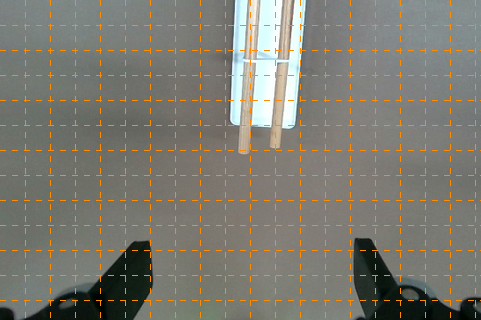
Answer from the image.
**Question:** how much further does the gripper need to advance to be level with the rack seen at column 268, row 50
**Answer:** 338 mm

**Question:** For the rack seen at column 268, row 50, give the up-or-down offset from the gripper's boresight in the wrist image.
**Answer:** Up by 127 mm

